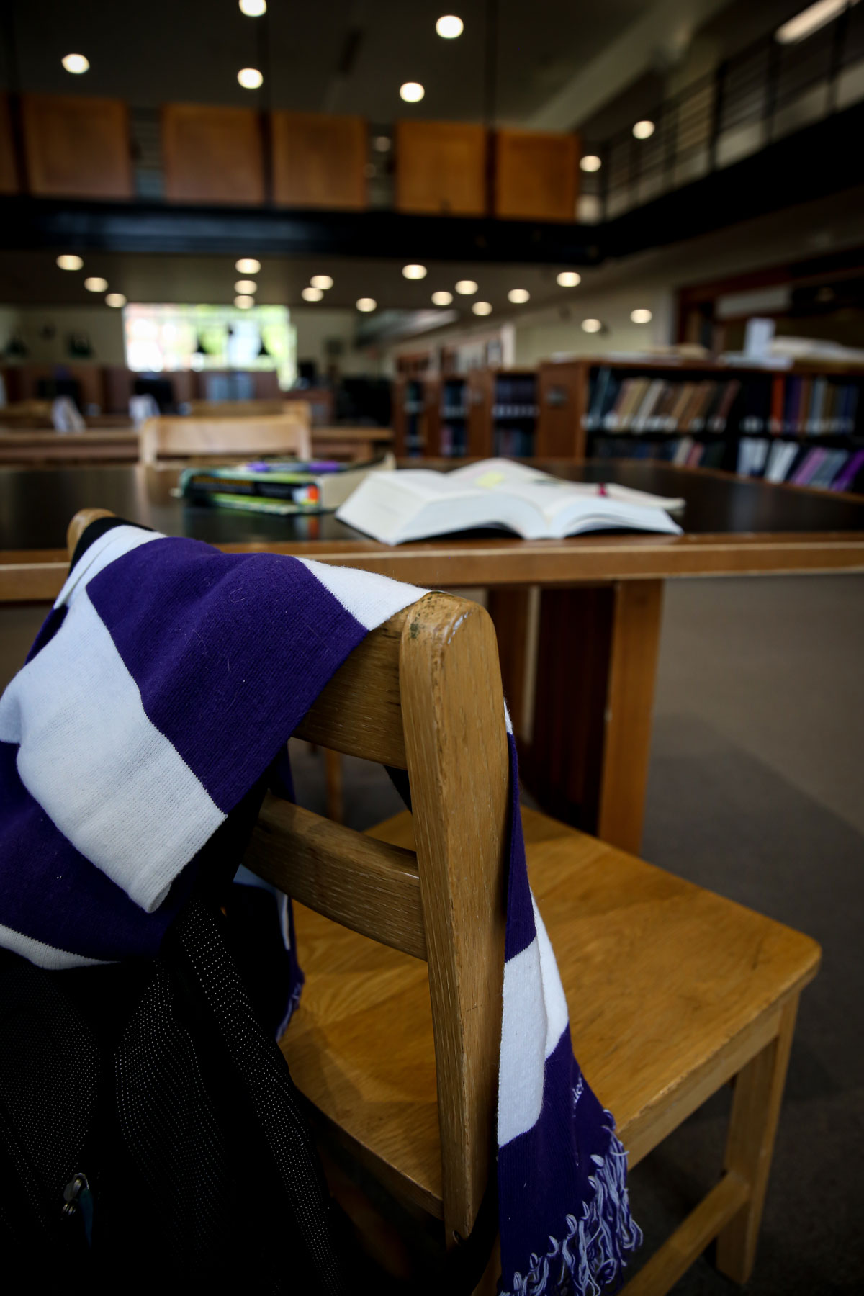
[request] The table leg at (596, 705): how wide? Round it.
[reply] 17 centimetres
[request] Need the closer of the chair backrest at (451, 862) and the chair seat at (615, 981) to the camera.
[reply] the chair backrest
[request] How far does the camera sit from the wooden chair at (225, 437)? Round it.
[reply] 237 centimetres
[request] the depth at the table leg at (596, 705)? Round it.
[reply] 141 centimetres
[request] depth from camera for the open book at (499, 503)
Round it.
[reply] 103 centimetres
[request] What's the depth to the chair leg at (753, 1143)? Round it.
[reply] 105 centimetres
